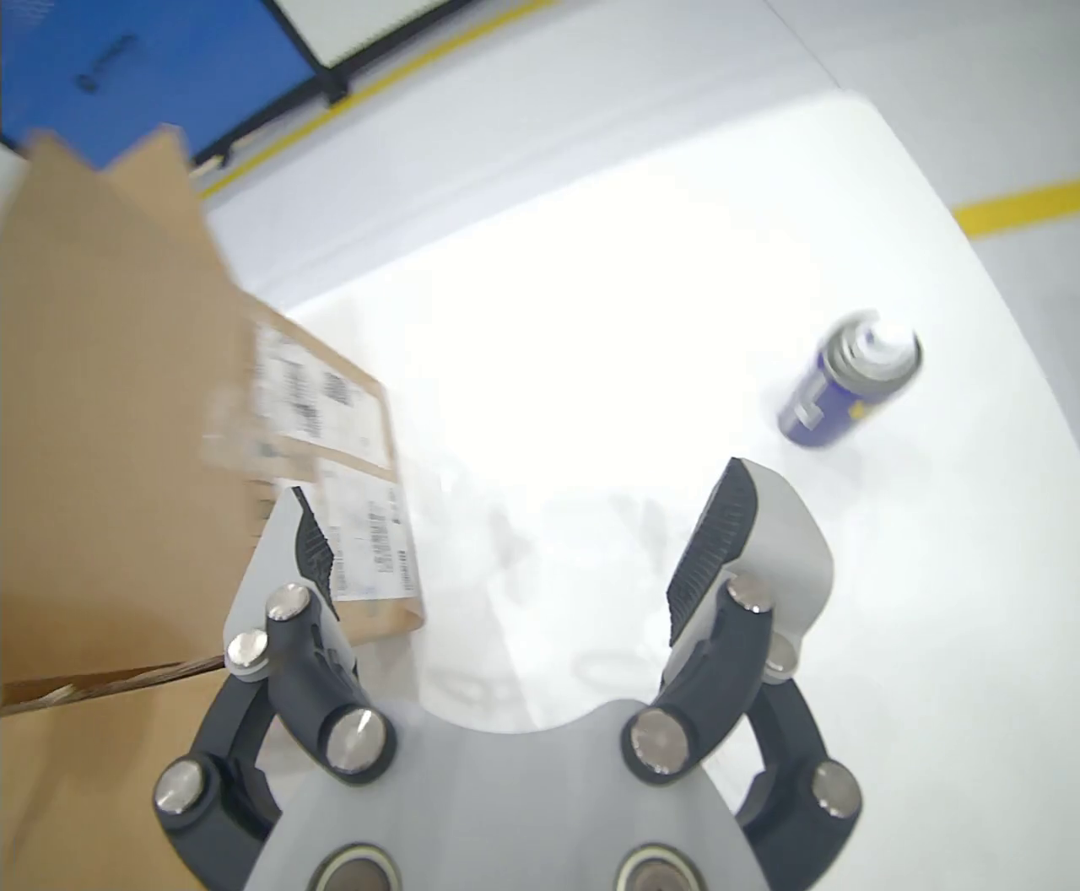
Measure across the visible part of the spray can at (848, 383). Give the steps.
True size ≈ 3.7 cm
Edges: (815, 357), (877, 406)
Size in pixels = √((877 − 815)² + (406 − 357)²) = 79 px
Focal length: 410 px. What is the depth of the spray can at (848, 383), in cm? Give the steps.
Depth = focal length × true size / size in pixels = 410 × 3.7 / 79 = 19.2 cm
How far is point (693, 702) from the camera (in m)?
0.062
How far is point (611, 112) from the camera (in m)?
1.211
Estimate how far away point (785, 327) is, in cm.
29.6
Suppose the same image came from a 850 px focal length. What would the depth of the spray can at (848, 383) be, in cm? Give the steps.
Depth = focal length × true size / size in pixels = 850 × 3.7 / 79 = 39.8 cm
